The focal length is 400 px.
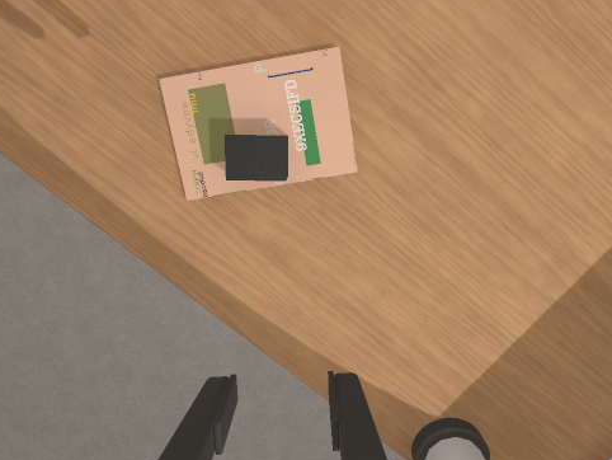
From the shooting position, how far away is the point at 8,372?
4.584ft

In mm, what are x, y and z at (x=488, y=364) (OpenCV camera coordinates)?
(215, 157, 484)

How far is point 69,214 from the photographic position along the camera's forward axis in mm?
1267

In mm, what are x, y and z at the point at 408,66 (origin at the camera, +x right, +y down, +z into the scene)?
(105, -168, 406)

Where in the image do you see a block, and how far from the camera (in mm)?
(257, 156), 379 mm

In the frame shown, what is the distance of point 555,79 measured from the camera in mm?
408

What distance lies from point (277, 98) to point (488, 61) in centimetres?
21.8

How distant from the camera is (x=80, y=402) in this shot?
56.00 inches

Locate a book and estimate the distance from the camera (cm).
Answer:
[260, 106], 40.4 cm

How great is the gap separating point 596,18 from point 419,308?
1.144 feet

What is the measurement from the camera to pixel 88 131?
1.384 ft

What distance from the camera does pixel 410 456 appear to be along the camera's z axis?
0.513 metres

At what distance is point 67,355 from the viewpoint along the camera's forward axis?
1.381m

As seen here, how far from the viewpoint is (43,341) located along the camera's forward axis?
1369 millimetres

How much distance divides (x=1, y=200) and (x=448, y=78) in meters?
1.387

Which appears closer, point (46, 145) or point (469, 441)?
point (46, 145)

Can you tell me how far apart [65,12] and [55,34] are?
0.082 ft
